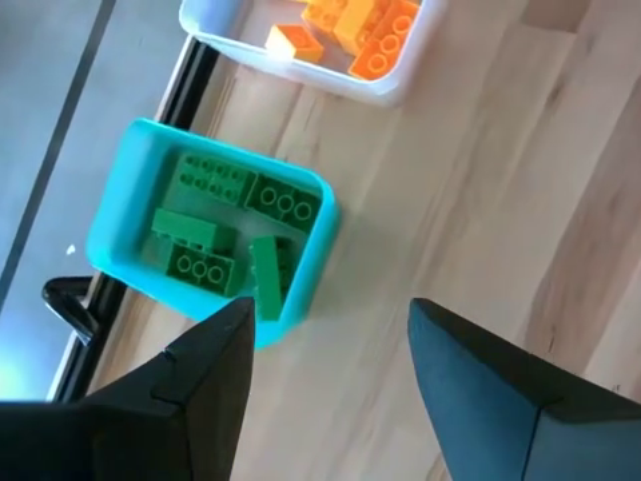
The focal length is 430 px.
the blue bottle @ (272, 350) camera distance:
Not visible.
the teal bin @ (136, 174) z-depth:
36.7 cm.
